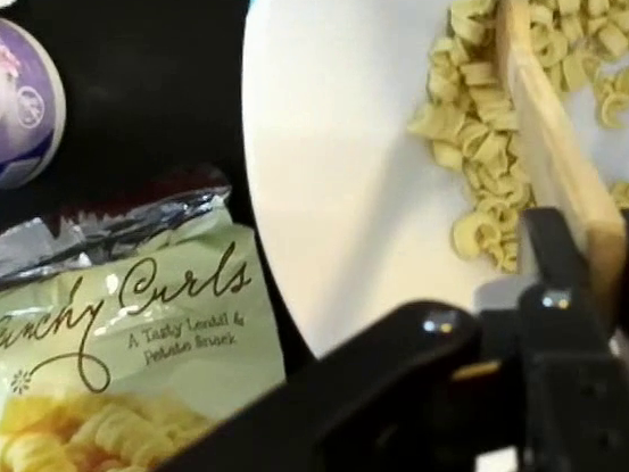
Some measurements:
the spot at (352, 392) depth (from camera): 106 millimetres
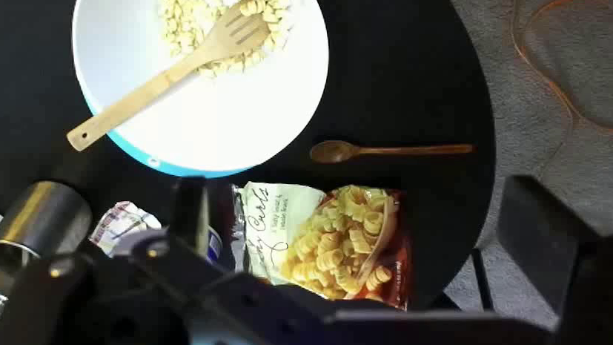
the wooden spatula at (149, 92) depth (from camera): 641 millimetres
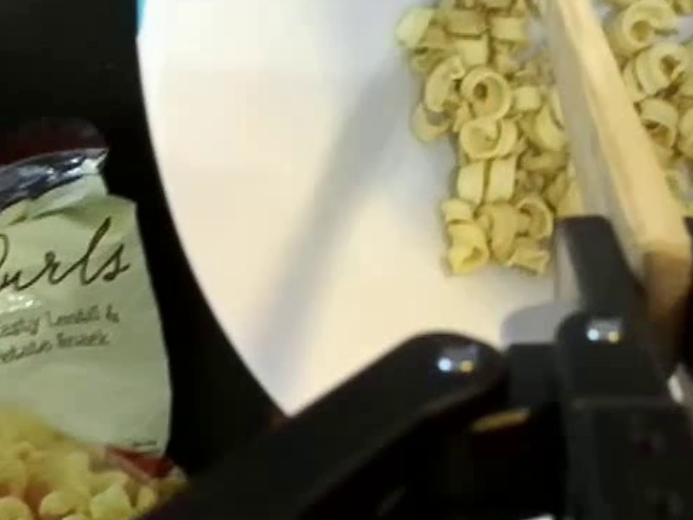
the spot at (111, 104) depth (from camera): 505 millimetres
